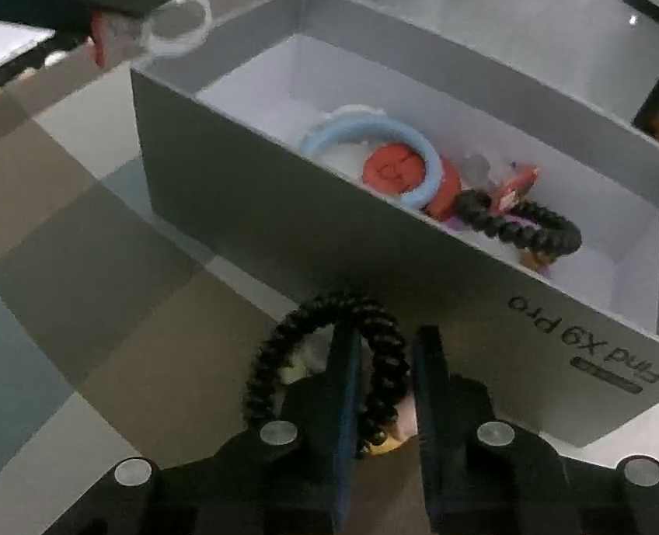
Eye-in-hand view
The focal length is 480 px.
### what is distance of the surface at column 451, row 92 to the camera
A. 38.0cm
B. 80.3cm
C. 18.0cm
C. 18.0cm

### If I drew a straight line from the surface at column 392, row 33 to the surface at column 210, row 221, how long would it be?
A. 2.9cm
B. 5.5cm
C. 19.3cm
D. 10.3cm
D. 10.3cm

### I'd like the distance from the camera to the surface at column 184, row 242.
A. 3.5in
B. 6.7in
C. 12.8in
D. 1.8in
B. 6.7in

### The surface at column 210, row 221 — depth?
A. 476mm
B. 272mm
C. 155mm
C. 155mm

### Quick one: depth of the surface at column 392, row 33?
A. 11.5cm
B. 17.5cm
B. 17.5cm

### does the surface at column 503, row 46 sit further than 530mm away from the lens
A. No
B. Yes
B. Yes

